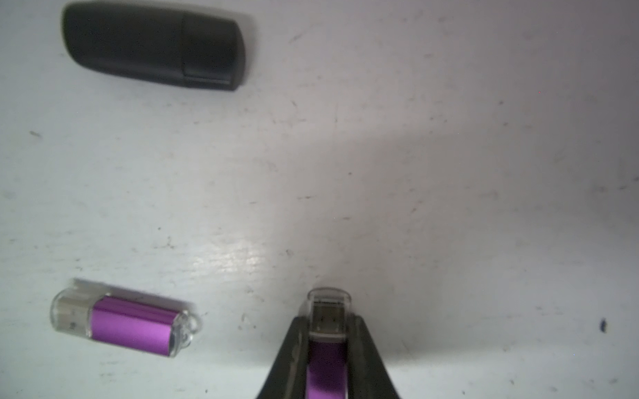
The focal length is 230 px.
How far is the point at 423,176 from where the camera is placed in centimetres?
8.1

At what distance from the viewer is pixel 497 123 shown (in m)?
0.076

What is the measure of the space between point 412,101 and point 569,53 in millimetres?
49

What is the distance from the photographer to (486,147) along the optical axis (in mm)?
78

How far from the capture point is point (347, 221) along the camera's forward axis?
8.5 centimetres

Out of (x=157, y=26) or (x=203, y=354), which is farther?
(x=203, y=354)

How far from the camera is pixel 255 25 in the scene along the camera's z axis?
2.76 inches

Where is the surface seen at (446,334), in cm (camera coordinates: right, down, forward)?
(5.3, 5.2, 9.7)

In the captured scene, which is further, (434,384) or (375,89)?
(434,384)

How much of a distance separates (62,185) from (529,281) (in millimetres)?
177

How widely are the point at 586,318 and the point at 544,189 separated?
0.058 meters

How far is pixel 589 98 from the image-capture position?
74 mm

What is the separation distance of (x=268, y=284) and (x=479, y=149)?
0.089 meters

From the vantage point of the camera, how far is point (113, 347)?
100mm

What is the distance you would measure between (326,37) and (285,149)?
0.034 metres

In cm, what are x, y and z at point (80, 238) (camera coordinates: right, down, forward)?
(-9.0, 1.4, 8.8)

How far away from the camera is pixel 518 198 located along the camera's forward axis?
8.2 centimetres

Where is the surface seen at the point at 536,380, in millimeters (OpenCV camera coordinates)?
(95, 74, 102)

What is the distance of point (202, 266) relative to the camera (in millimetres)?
90

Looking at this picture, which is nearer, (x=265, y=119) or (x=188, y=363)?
(x=265, y=119)
